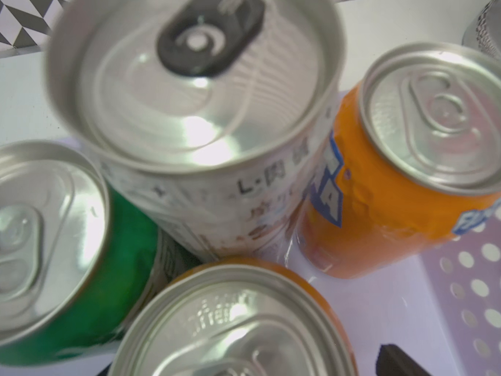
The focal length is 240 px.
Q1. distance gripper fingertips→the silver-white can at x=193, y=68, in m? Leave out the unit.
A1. 0.091

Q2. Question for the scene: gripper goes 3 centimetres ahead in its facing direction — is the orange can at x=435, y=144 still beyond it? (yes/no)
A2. No

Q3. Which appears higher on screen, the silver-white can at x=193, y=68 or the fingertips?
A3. The silver-white can at x=193, y=68

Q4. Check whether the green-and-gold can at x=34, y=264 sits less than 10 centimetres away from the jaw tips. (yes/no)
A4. Yes

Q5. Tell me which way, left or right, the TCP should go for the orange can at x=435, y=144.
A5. right

